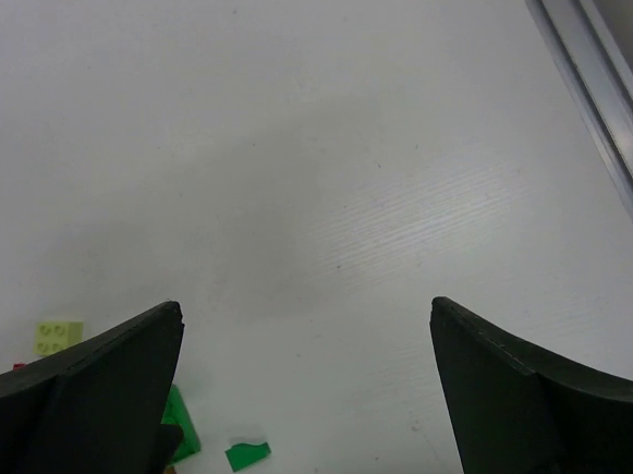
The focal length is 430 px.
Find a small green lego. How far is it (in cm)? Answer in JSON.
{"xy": [55, 336], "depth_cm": 40.0}
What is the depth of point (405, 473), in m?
0.34
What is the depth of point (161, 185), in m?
0.43
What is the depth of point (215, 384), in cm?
38.4
